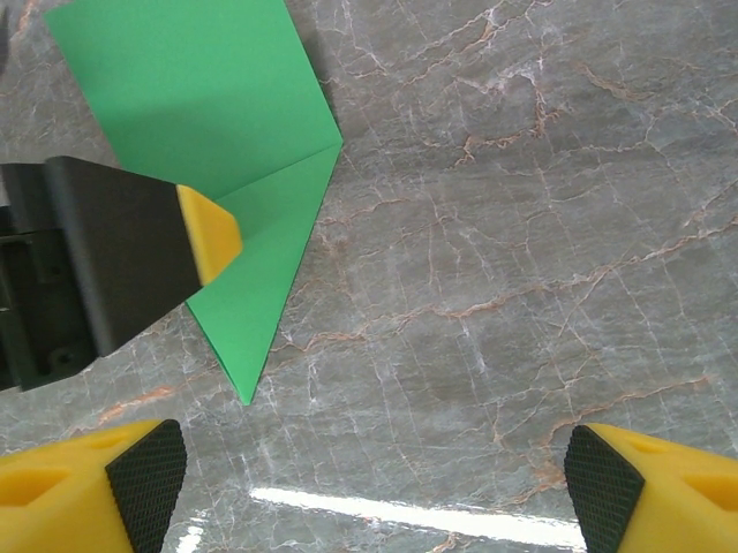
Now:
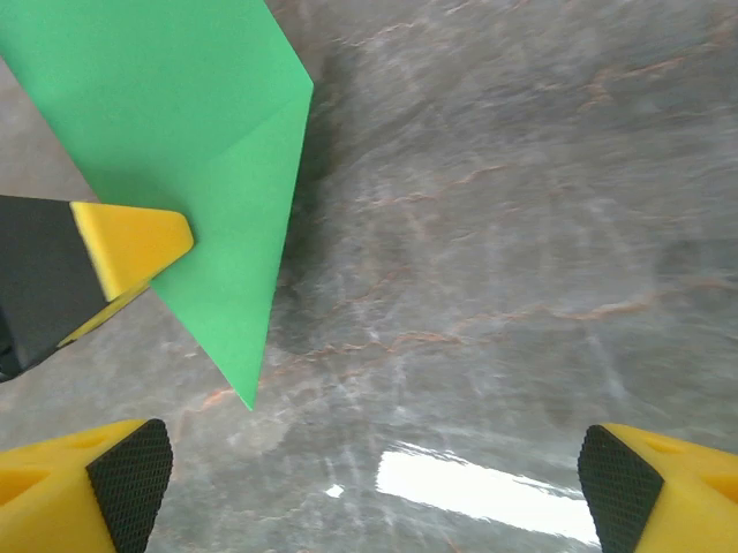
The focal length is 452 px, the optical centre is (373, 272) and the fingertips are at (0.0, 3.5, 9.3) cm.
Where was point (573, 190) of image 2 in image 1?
[450, 221]
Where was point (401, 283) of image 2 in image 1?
[314, 293]
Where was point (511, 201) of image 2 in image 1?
[406, 227]
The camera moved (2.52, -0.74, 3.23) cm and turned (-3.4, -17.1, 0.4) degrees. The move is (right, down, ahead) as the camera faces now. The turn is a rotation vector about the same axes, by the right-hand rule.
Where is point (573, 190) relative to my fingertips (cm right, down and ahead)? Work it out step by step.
Match in image 1: (450, 221)
Lens distortion: small
Without the rotation = (450, 221) rotated by (3.4, 17.1, -0.4) degrees = (602, 185)
Parallax in x = 602 − 573 = 29 px
Pixels from centre = 602 − 373 = 229 px
Depth = (focal length × move right − pixels from centre × move ahead) ÷ parallax = (452 × 2.52 − 229 × 3.23) ÷ 29 = (1139.04 − 739.67) ÷ 29 = 399.37 ÷ 29 = 13.8 cm
Right of the camera = (x − centre x) × depth ÷ focal length = (573 − 373) × 13.8 ÷ 452 = 6.1 cm
Down from the camera = (y − centre y) × depth ÷ focal length = (190 − 272) × 13.8 ÷ 452 = -2.5 cm
From the fingertips = (right, down, depth) − fingertips = (6.1, -2.5, 13.8) − (0.0, 3.5, 9.3) = (6.1, -6.0, 4.5) cm
Would closing now pinch that exact spot? no
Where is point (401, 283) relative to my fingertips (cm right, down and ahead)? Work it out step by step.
Match in image 1: (314, 293)
Lens distortion: small
Without the rotation = (314, 293) rotated by (3.4, 17.1, -0.4) degrees = (450, 266)
Parallax in x = 450 − 401 = 49 px
Pixels from centre = 450 − 373 = 77 px
Depth = (focal length × move right − pixels from centre × move ahead) ÷ parallax = (452 × 2.52 − 77 × 3.23) ÷ 49 = (1139.04 − 248.71) ÷ 49 = 890.33 ÷ 49 = 18.2 cm
Right of the camera = (x − centre x) × depth ÷ focal length = (401 − 373) × 18.2 ÷ 452 = 1.1 cm
Down from the camera = (y − centre y) × depth ÷ focal length = (283 − 272) × 18.2 ÷ 452 = 0.4 cm
From the fingertips = (right, down, depth) − fingertips = (1.1, 0.4, 18.2) − (0.0, 3.5, 9.3) = (1.1, -3.1, 8.9) cm
Would closing now pinch that exact spot? no
